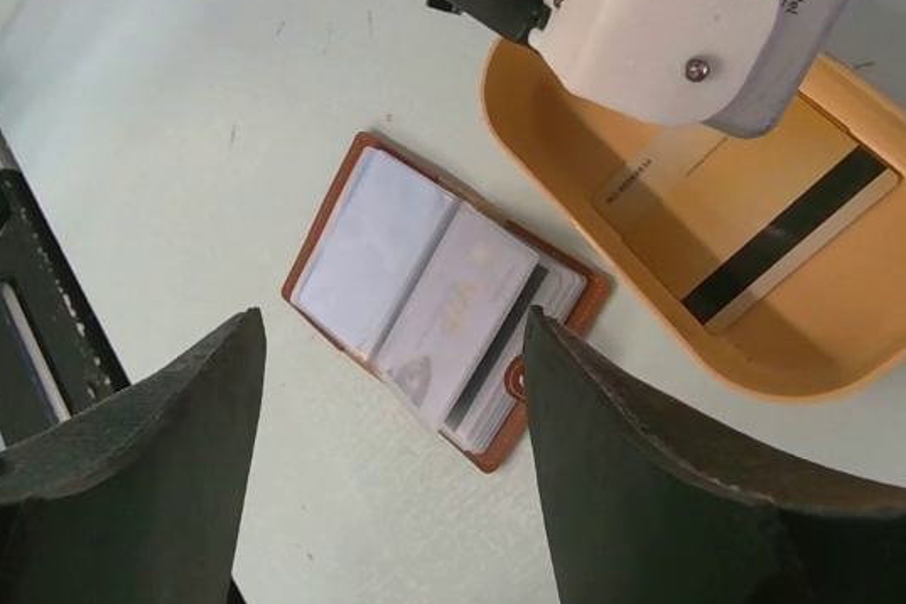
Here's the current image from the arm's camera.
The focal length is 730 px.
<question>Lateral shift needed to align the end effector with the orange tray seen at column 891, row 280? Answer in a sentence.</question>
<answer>Measured left/right from the fingertips, the orange tray seen at column 891, row 280 sits 17.7 cm to the right.</answer>
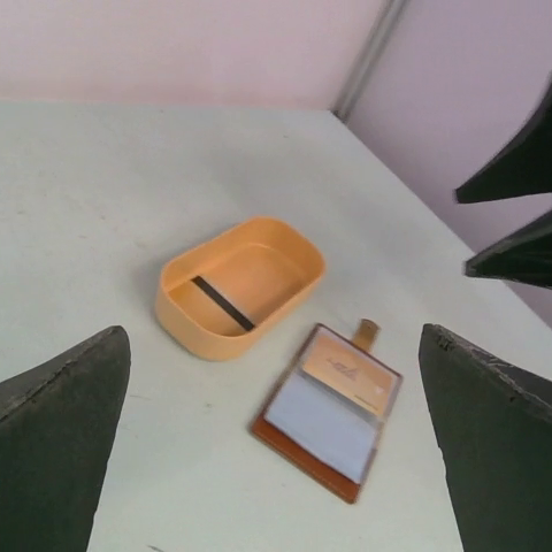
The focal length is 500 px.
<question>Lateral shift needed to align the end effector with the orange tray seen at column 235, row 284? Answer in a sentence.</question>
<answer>Measured left/right from the fingertips, the orange tray seen at column 235, row 284 sits 4.4 cm to the left.</answer>
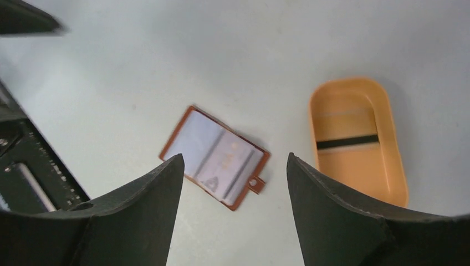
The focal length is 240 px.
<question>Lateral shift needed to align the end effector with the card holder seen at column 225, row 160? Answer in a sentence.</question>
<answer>Measured left/right from the fingertips, the card holder seen at column 225, row 160 sits 1.5 cm to the left.</answer>
